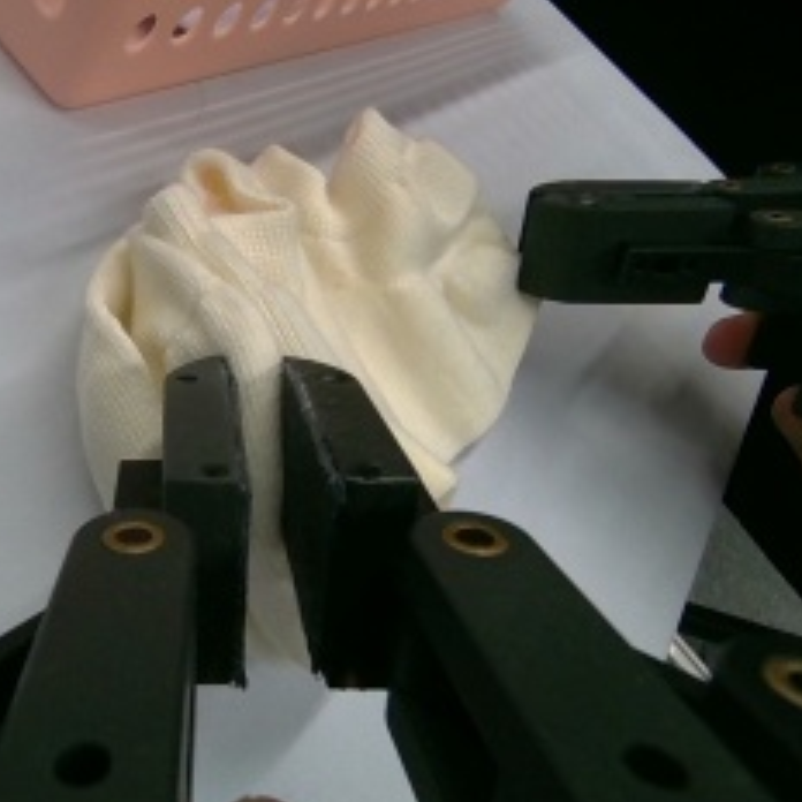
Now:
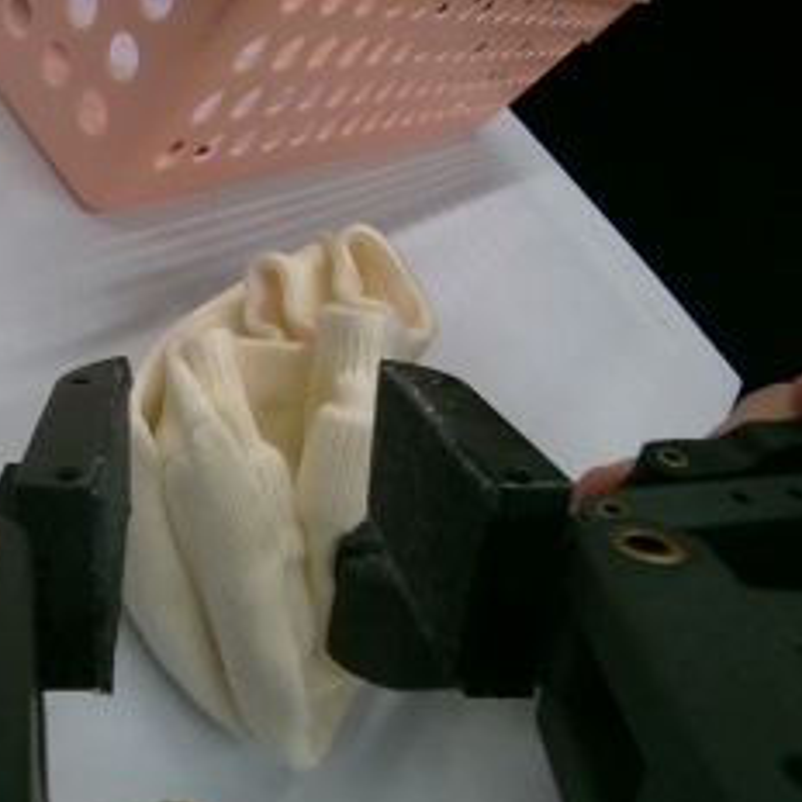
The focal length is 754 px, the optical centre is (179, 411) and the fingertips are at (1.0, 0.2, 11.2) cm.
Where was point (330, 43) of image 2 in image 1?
out of view
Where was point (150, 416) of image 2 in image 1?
[121, 312]
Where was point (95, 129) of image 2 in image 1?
[53, 10]
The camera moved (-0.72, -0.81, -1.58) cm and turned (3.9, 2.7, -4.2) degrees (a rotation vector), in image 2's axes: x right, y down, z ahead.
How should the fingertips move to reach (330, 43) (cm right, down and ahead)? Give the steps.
In image 1: out of view, so can't triangulate
Depth ≈ 17.4 cm
Right of the camera = (x - centre x) · depth / focal length = (330 - 179) · 17.4 / 754 = 3.5 cm
Down from the camera = (y - centre y) · depth / focal length = (43 - 411) · 17.4 / 754 = -8.5 cm
Offset = (right, down, depth) - fingertips = (3.5, -8.5, 17.4) - (1.0, 0.2, 11.2) = (2.5, -8.7, 6.2) cm
Between the fingers? no
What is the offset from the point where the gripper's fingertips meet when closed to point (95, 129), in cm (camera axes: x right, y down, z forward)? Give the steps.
In image 1: (53, 10)
Lens distortion: small
Corrected for the turn = (53, 10) rotated by (-3.9, -2.7, 4.2) degrees = (48, 62)
Parallax in y = 62 - 129 = -67 px
Pixels from centre = 62 - 411 = -349 px
Depth = (focal length · move down - pixels from centre · move ahead) / parallax = (754 · (-0.81) - (-349) · (-1.58)) / (-67) = (-610.74 - 551.42) / (-67) = -1162.16 / (-67) = 17.3 cm
Right of the camera = (x - centre x) · depth / focal length = (95 - 179) · 17.3 / 754 = -1.9 cm
Down from the camera = (y - centre y) · depth / focal length = (129 - 411) · 17.3 / 754 = -6.5 cm
Offset = (right, down, depth) - fingertips = (-1.9, -6.5, 17.3) - (1.0, 0.2, 11.2) = (-2.9, -6.7, 6.1) cm
Between the fingers? no
